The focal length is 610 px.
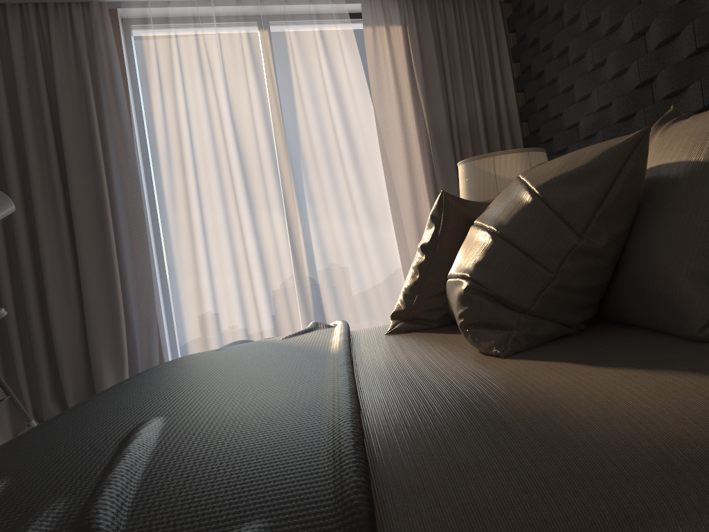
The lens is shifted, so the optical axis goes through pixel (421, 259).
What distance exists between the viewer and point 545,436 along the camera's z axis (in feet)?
2.43

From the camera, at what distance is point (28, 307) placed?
324 centimetres

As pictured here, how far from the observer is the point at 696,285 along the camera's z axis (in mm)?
1049

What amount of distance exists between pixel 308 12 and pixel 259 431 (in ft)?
11.6

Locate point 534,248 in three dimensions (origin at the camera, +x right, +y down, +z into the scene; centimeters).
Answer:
(23, -2, 122)

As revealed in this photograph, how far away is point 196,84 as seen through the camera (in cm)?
364

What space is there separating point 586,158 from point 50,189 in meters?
3.20

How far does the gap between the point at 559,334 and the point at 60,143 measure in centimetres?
327

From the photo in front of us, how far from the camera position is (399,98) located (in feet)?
13.0

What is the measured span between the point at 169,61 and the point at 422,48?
157 centimetres

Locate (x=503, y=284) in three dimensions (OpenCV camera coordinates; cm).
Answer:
(16, 5, 123)

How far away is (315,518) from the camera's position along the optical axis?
606 mm

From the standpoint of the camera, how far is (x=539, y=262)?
122 centimetres

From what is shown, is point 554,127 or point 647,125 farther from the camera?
point 554,127

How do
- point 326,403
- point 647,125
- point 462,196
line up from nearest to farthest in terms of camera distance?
point 326,403, point 647,125, point 462,196

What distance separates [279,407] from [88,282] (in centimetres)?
286

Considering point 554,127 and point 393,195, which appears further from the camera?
point 393,195

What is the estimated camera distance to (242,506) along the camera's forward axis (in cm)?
64

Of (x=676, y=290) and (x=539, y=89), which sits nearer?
(x=676, y=290)

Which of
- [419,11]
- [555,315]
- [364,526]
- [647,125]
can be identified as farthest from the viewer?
[419,11]

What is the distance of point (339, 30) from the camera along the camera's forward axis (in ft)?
12.9

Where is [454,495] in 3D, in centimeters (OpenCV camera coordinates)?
(4, 25, 65)

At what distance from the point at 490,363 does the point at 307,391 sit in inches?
13.1
